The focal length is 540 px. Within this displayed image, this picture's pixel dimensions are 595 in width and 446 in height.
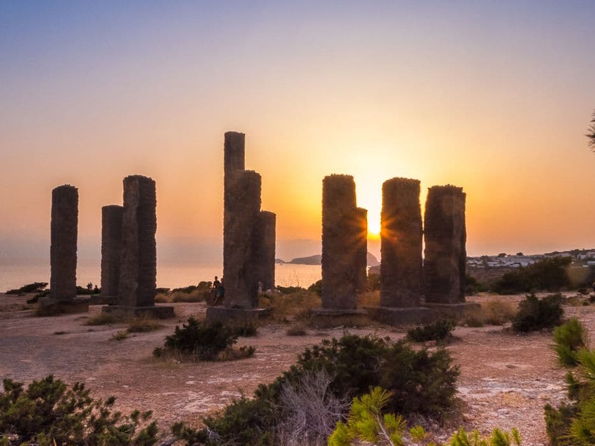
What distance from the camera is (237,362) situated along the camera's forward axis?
9.20 metres

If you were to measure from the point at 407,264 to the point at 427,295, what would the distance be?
85.4 inches

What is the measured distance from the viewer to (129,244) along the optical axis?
1714 cm

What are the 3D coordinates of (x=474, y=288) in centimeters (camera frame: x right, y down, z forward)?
(914, 338, 2790)

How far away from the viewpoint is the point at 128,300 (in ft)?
55.3

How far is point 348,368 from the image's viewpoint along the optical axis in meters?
5.74

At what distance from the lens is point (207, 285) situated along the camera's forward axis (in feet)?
94.9

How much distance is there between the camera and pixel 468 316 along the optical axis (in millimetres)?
14705

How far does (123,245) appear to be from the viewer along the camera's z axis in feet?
56.9

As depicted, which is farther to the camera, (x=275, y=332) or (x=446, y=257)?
(x=446, y=257)

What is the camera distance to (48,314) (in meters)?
18.0

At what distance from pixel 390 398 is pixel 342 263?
978cm

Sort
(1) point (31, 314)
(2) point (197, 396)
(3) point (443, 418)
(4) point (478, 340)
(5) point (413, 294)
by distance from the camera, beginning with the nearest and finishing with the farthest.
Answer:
(3) point (443, 418) < (2) point (197, 396) < (4) point (478, 340) < (5) point (413, 294) < (1) point (31, 314)

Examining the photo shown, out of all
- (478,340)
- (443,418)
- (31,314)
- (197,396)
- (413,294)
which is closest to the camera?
(443,418)

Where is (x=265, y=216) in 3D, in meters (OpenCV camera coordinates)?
(-1.53, -0.30, 25.39)

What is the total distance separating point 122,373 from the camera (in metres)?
8.25

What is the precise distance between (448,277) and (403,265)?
210 cm

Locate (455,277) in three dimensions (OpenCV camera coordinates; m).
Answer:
(4.92, 1.72, 16.84)

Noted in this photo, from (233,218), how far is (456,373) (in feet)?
36.0

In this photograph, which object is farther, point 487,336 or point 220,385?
point 487,336

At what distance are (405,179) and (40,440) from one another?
534 inches

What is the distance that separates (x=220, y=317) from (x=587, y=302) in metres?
12.1
